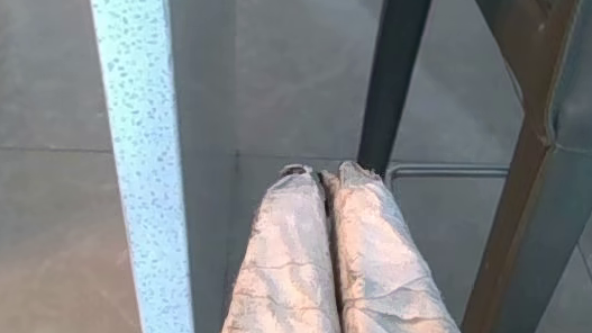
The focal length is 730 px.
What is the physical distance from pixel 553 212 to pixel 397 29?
0.41m

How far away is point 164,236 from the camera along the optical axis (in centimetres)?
48.1

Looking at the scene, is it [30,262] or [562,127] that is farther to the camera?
[30,262]

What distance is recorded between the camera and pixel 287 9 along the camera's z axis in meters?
1.60

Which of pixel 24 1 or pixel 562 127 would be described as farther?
pixel 24 1

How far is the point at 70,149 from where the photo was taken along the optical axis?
119.4 cm

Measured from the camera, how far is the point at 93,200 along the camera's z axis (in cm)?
110.0

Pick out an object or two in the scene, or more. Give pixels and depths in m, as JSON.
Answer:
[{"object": "white slab leg", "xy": [133, 147], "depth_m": 0.433}]

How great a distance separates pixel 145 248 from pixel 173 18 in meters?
0.17

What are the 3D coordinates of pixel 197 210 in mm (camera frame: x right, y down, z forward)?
(-70, 32, 512)

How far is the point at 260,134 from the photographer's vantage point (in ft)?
4.14

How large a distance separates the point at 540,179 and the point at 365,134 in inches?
18.85

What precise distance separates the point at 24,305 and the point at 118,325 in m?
0.13

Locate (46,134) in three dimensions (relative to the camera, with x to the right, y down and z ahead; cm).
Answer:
(-42.4, -5.4, 122.2)

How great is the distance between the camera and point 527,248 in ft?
1.36

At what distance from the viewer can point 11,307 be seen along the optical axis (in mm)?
929

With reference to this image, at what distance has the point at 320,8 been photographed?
1.61 metres
